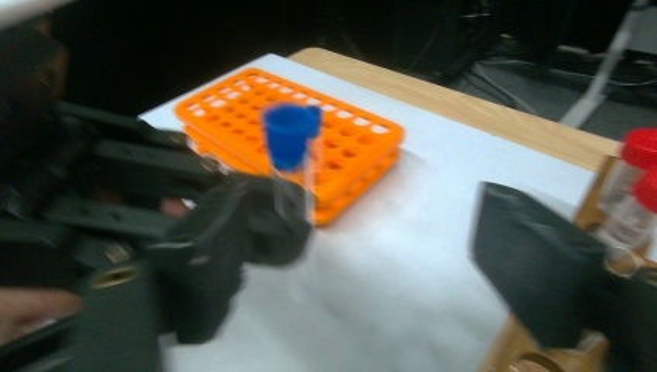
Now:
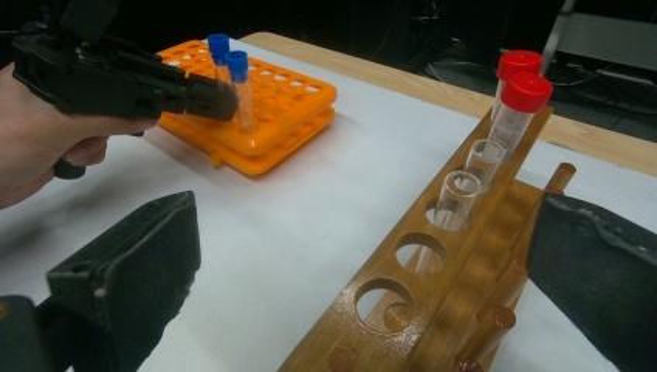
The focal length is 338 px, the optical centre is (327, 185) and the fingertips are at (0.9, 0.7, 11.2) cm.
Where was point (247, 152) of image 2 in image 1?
[317, 205]
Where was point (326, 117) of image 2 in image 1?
[392, 157]
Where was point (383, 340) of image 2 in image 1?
out of view
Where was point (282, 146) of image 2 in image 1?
[349, 193]
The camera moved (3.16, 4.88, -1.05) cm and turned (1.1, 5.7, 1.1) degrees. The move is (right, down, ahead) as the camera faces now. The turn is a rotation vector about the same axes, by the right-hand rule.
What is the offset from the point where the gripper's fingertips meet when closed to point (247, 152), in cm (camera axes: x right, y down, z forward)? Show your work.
Same point in image 1: (317, 205)
Lens distortion: small
With the camera's turn undone = (317, 205) rotated by (-1.1, -5.7, -1.1) degrees = (284, 212)
Shift in y = 212 - 152 = 60 px
Pixels from centre = 212 - 185 = 27 px
Depth = (focal length * move down - pixels from centre * move ahead) / shift = (338 * 4.88 - 27 * (-1.05)) / 60 = (1649.44 - (-28.35)) / 60 = 1677.79 / 60 = 28.0 cm
Right of the camera = (x - centre x) * depth / focal length = (247 - 327) * 28.0 / 338 = -6.6 cm
Down from the camera = (y - centre y) * depth / focal length = (152 - 185) * 28.0 / 338 = -2.7 cm
From the fingertips = (right, down, depth) - fingertips = (-6.6, -2.7, 28.0) - (0.9, 0.7, 11.2) = (-7.5, -3.4, 16.8) cm
Between the fingers? no
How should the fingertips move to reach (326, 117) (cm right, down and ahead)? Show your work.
Same point in image 1: (392, 157)
Lens distortion: small
With the camera's turn undone = (392, 157) rotated by (-1.1, -5.7, -1.1) degrees = (357, 163)
Shift in y = 163 - 117 = 46 px
Pixels from centre = 163 - 185 = -22 px
Depth = (focal length * move down - pixels from centre * move ahead) / shift = (338 * 4.88 - (-22) * (-1.05)) / 46 = (1649.44 - 23.1) / 46 = 1626.34 / 46 = 35.4 cm
Right of the camera = (x - centre x) * depth / focal length = (326 - 327) * 35.4 / 338 = -0.1 cm
Down from the camera = (y - centre y) * depth / focal length = (117 - 185) * 35.4 / 338 = -7.1 cm
From the fingertips = (right, down, depth) - fingertips = (-0.1, -7.1, 35.4) - (0.9, 0.7, 11.2) = (-1.0, -7.8, 24.2) cm
Between the fingers? no
